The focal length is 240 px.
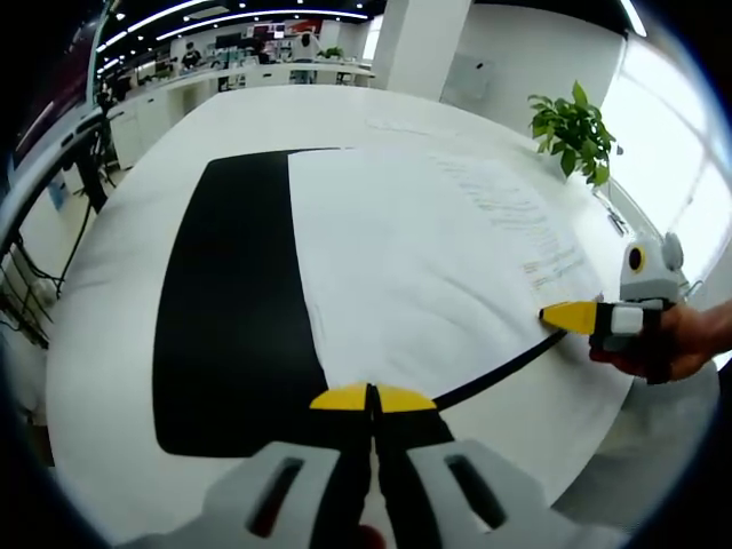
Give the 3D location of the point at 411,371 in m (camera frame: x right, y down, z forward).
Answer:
(0.024, 0.055, 0.128)

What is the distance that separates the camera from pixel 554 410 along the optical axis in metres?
0.123

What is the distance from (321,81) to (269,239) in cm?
506.9

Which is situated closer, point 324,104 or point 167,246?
point 167,246

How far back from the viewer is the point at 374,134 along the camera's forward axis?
36.6 centimetres

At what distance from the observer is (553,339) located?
0.542ft

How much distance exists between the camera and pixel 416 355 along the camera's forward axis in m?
0.135

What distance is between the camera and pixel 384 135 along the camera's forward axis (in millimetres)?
372

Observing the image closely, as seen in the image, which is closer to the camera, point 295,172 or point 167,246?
point 167,246

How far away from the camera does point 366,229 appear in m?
0.197

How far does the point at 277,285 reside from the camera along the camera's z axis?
6.00 inches

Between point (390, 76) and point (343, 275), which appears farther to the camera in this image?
point (390, 76)

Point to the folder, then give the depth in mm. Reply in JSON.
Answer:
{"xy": [235, 308], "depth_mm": 136}

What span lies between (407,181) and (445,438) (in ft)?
0.834

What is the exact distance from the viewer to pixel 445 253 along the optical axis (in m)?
0.192

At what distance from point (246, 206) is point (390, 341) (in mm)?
172

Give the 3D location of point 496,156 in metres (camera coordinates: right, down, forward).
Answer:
(0.306, -0.282, 0.467)

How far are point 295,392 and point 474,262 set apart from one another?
167 millimetres
